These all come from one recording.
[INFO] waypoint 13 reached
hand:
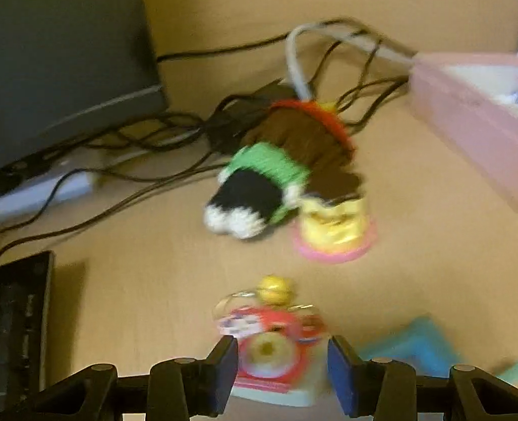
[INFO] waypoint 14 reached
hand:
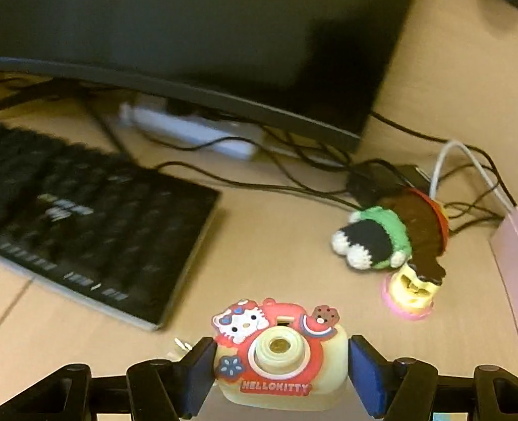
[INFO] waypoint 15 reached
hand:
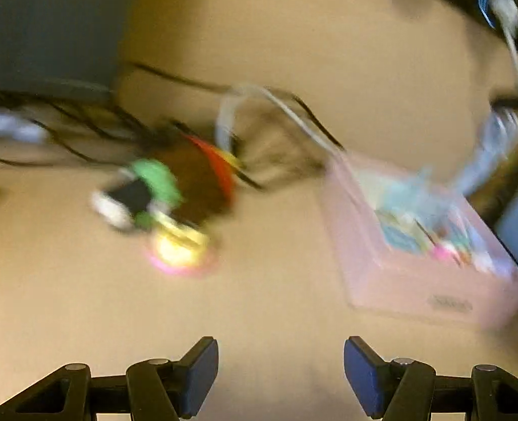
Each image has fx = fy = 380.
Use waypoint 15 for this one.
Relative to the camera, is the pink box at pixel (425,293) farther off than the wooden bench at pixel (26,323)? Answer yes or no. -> Yes
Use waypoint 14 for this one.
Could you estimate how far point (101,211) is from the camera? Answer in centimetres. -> 27.4
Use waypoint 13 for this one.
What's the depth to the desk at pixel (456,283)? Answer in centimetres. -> 20.9
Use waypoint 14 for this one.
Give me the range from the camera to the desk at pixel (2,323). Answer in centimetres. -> 21.6
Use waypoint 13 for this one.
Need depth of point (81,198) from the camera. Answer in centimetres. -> 34.8
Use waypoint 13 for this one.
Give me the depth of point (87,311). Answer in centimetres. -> 23.5
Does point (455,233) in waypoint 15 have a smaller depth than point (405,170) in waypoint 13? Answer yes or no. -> No
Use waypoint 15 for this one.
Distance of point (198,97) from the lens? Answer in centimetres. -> 45.0
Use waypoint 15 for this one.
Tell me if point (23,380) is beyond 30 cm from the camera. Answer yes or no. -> No
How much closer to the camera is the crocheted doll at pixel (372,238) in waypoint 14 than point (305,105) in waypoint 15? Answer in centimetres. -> 11.4
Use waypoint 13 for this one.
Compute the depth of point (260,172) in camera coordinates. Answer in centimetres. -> 25.9
